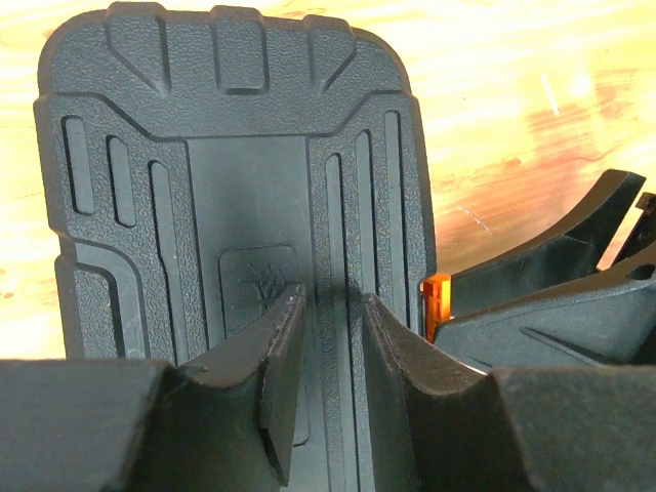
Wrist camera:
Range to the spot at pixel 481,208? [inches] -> 9.4 in
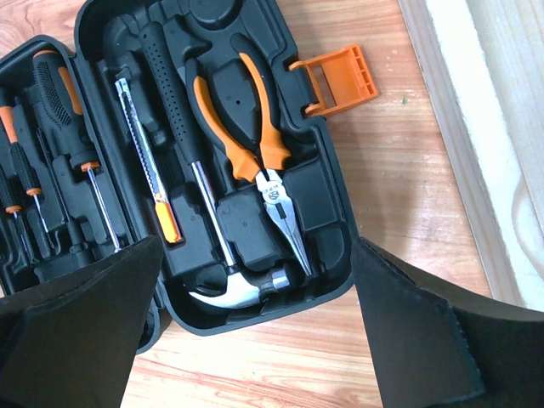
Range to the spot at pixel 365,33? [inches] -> 8.4 in
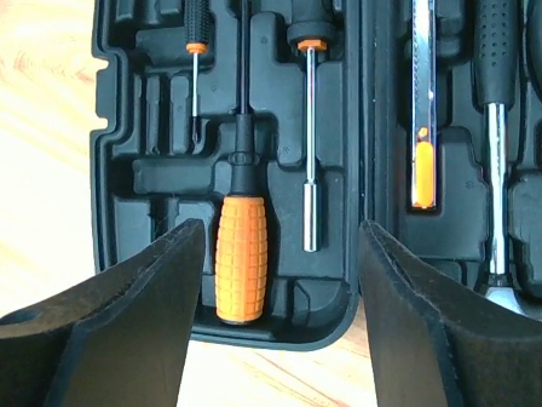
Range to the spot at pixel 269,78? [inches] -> 9.2 in
